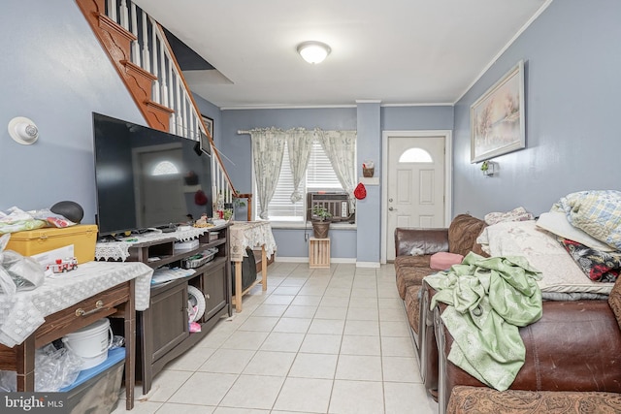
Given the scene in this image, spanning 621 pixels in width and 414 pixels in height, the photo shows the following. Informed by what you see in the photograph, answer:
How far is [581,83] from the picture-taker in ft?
6.63

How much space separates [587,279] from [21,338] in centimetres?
228

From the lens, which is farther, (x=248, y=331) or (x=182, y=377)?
(x=248, y=331)

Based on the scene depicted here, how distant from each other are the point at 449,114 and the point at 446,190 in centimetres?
118

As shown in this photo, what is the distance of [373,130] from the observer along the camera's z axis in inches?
205

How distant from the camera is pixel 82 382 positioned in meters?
1.57

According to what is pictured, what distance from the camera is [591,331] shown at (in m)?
1.34

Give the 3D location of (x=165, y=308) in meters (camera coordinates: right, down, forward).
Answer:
(-0.93, 0.65, 2.17)

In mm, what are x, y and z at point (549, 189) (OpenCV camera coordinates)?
(1688, -123, 2385)

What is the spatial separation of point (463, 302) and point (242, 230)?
7.30 ft

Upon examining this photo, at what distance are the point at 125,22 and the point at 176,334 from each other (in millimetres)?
2260

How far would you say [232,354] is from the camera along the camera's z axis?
2.50m

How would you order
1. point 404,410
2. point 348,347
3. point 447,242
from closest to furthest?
point 404,410 → point 348,347 → point 447,242

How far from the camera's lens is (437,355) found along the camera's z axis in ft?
6.06

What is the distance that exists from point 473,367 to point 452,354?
9 centimetres

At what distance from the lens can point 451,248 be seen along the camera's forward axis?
361 centimetres

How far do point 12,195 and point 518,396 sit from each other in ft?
7.87

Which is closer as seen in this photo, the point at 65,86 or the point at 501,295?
the point at 501,295

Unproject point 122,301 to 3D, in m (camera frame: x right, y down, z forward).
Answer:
(-0.97, 0.49, 1.75)

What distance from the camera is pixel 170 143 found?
254cm

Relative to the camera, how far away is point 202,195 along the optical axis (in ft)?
9.96

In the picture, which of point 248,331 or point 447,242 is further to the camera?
point 447,242

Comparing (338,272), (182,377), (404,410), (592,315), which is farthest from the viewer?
(338,272)
